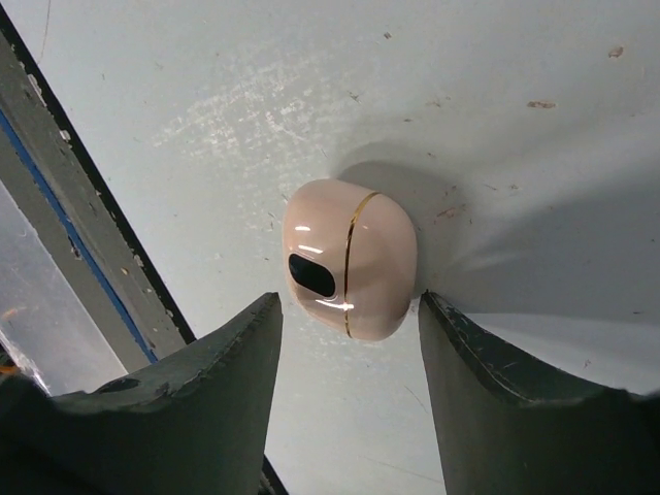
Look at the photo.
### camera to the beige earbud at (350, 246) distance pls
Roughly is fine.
5 inches

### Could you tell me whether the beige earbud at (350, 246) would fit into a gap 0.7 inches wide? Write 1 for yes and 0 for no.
0

